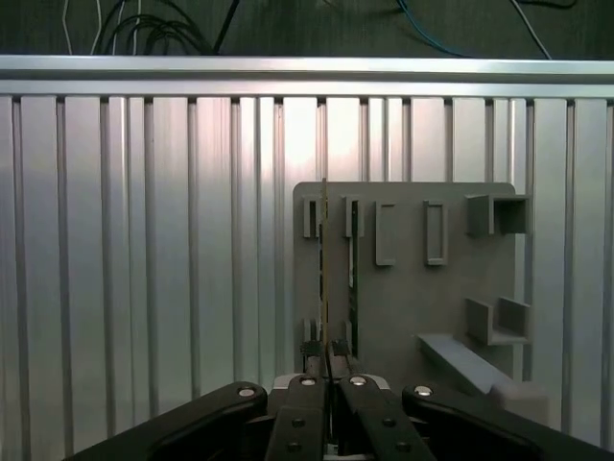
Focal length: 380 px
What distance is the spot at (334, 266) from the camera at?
Roughly 345 mm
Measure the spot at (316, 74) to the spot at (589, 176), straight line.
Roughly 280 mm
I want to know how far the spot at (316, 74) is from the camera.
Roughly 351 mm
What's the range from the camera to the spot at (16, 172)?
Roughly 348 mm
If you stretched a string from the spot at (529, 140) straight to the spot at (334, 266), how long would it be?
Roughly 224 mm
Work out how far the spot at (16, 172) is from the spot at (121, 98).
Roughly 120 mm
